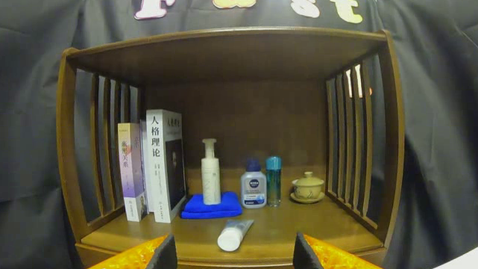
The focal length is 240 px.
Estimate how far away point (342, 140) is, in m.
0.550
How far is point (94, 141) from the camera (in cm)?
43.2
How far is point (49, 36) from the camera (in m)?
0.765
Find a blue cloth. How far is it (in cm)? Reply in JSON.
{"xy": [196, 209], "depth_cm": 51.2}
